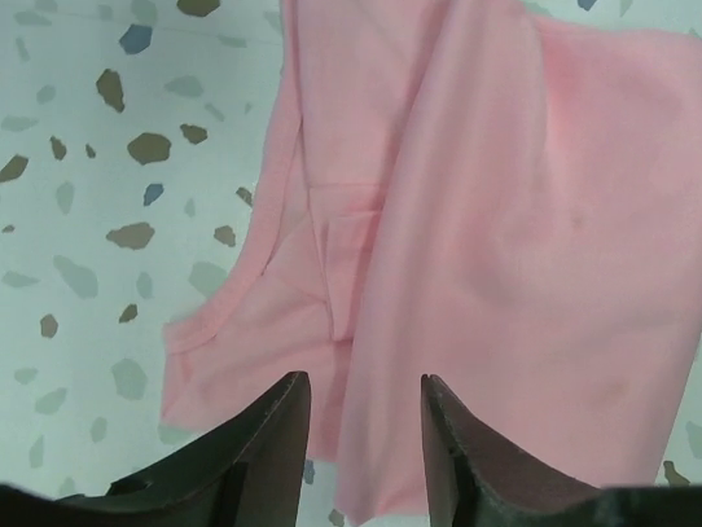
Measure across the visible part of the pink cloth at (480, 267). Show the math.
True size ~ 21.0 cm
Edge pixels: (256, 202), (699, 332)
Apparent size = sqrt((699 - 256)**2 + (332 - 202)**2) = 462 px
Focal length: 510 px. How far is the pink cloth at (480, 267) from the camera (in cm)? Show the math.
Depth = focal length * true size / apparent size = 510 * 21.0 / 462 = 23.2 cm
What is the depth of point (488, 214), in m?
0.22
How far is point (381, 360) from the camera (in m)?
0.21
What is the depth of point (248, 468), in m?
0.08
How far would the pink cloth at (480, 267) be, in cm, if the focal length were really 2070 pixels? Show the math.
Depth = focal length * true size / apparent size = 2070 * 21.0 / 462 = 94.1 cm
